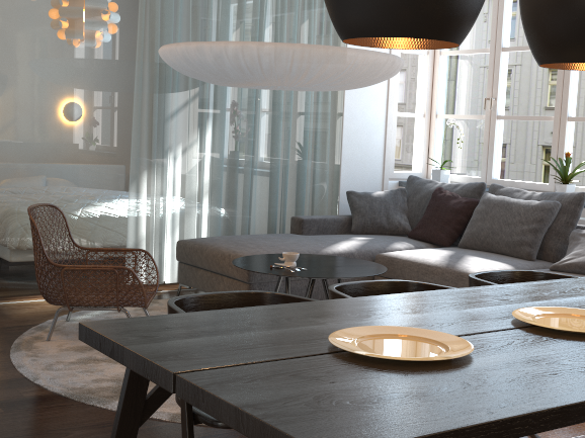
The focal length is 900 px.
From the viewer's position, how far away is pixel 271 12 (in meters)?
6.70

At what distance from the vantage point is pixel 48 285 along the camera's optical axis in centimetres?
474

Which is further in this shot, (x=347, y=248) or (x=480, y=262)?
(x=347, y=248)

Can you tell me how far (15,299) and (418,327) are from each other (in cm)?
402

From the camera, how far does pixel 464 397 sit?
71.0 inches

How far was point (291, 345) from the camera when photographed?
2.18 meters

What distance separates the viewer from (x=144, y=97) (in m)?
6.19

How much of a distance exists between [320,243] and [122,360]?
4035mm

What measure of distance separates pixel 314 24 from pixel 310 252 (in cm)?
207

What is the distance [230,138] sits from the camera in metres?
6.61

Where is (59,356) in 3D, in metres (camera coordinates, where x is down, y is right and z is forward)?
(0.70, -1.18, 4.52)

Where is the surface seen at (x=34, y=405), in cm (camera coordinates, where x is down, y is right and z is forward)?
(78, -108, 376)

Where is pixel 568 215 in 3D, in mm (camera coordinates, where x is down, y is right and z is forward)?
(-19, 1786, 5777)

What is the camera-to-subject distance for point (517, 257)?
19.0 feet

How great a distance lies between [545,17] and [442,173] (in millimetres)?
4947

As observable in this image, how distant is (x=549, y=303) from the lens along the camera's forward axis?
288cm

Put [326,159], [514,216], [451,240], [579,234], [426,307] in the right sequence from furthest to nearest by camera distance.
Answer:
[326,159], [451,240], [514,216], [579,234], [426,307]

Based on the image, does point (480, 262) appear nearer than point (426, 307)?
No

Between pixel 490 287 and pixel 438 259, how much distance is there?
8.26 ft

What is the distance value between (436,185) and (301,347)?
15.8ft

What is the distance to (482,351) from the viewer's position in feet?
7.21

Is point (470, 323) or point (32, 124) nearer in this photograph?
point (470, 323)

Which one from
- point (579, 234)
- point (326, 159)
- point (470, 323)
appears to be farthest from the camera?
point (326, 159)
